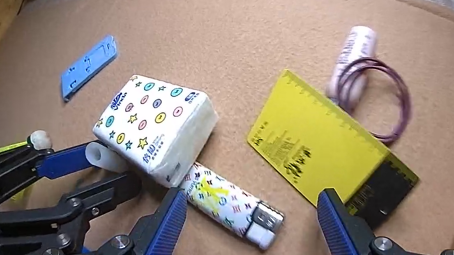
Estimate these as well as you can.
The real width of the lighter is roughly 23 mm.
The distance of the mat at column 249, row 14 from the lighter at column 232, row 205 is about 146 mm.
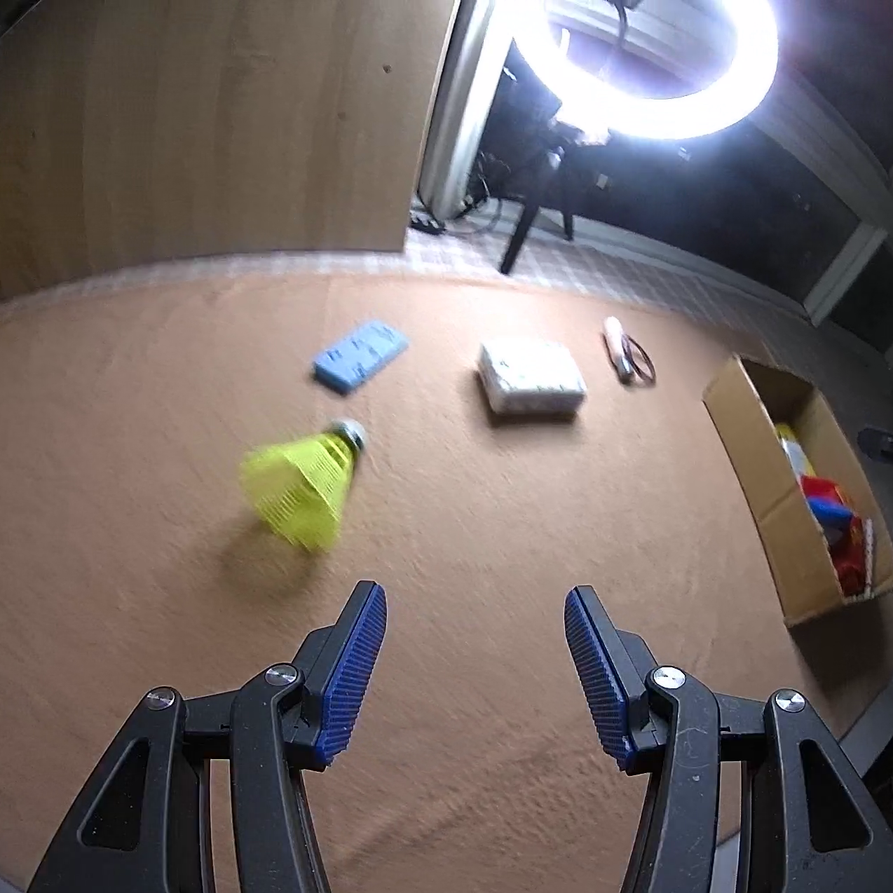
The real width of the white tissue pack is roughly 80 mm.
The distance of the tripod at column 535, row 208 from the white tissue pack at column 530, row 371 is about 245 mm.
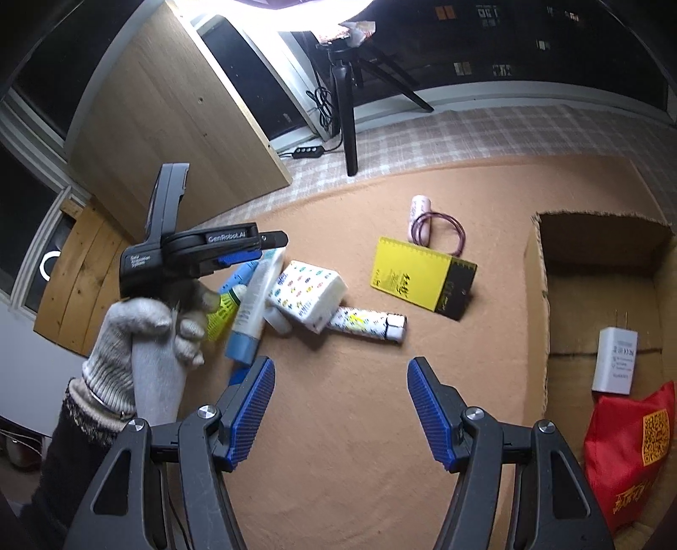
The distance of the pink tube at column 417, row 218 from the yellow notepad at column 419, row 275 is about 57 mm.
